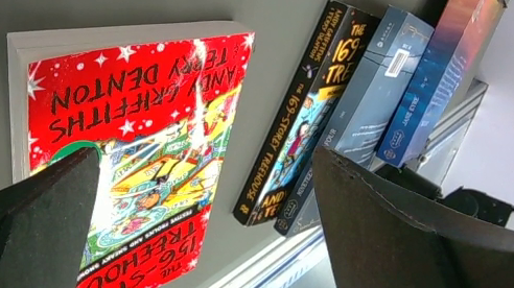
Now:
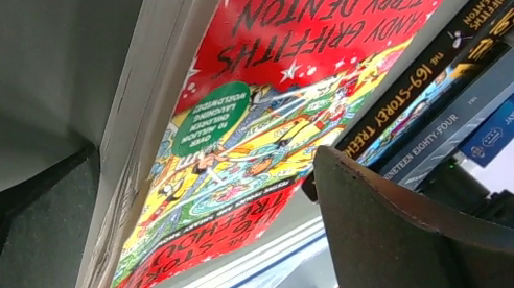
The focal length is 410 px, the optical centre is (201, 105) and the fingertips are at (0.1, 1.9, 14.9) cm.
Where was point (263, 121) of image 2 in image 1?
[126, 165]
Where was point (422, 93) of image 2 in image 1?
[297, 117]
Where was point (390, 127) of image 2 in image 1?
[283, 150]
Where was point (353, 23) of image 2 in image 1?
[165, 86]
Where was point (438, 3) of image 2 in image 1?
[247, 57]
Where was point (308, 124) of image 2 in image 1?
[178, 162]
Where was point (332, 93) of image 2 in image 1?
[185, 135]
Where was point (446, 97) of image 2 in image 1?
[327, 116]
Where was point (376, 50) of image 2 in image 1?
[207, 99]
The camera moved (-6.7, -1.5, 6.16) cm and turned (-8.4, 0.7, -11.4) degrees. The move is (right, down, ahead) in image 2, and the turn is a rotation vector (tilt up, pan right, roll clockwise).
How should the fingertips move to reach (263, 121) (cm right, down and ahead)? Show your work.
Same point in image 1: (126, 165)
Lens distortion: small
Without the rotation = (126, 165) rotated by (8.4, -0.7, 11.4) degrees = (117, 89)
Parallax in x = 117 - 263 = -146 px
Pixels from centre = 117 - 201 = -84 px
Depth = (focal length * move right - pixels from centre * move ahead) / parallax = (410 * (-6.7) - (-84) * 6.16) / (-146) = (-2747 - (-517.44)) / (-146) = -2229.56 / (-146) = 15.3 cm
Right of the camera = (x - centre x) * depth / focal length = (263 - 201) * 15.3 / 410 = 2.3 cm
Down from the camera = (y - centre y) * depth / focal length = (121 - 105) * 15.3 / 410 = 0.6 cm
Offset = (right, down, depth) - fingertips = (2.3, 0.6, 15.3) - (0.1, 1.9, 14.9) = (2.2, -1.3, 0.4) cm
Is that point where the fingertips would close? maybe
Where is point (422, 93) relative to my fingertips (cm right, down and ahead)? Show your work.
Same point in image 1: (297, 117)
Lens distortion: small
Without the rotation = (297, 117) rotated by (8.4, -0.7, 11.4) degrees = (294, 75)
Parallax in x = 294 - 422 = -128 px
Pixels from centre = 294 - 201 = 93 px
Depth = (focal length * move right - pixels from centre * move ahead) / parallax = (410 * (-6.7) - 93 * 6.16) / (-128) = (-2747 - 572.88) / (-128) = -3319.88 / (-128) = 25.9 cm
Right of the camera ≈ 14.1 cm
Down from the camera ≈ -0.7 cm
Offset = (right, down, depth) - fingertips = (14.1, -0.7, 25.9) - (0.1, 1.9, 14.9) = (14.0, -2.6, 11.0) cm
Is that point where the fingertips would close? no
